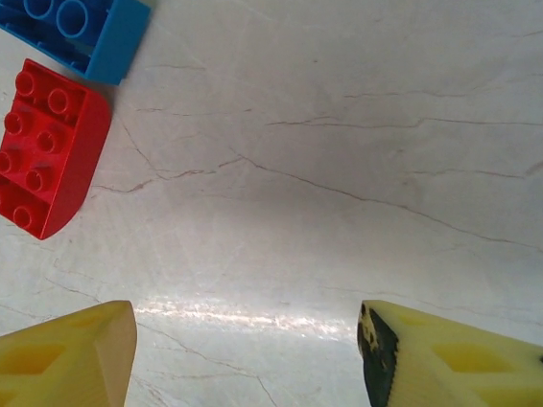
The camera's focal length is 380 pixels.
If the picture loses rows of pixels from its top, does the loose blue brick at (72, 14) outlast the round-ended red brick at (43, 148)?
No.
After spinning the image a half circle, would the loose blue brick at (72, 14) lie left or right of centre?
Right.
